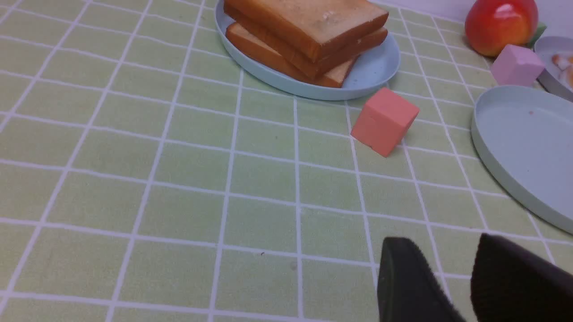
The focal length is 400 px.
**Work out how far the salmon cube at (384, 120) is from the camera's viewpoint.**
Around 32.1 cm

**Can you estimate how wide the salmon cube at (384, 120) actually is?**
Around 4.0 cm

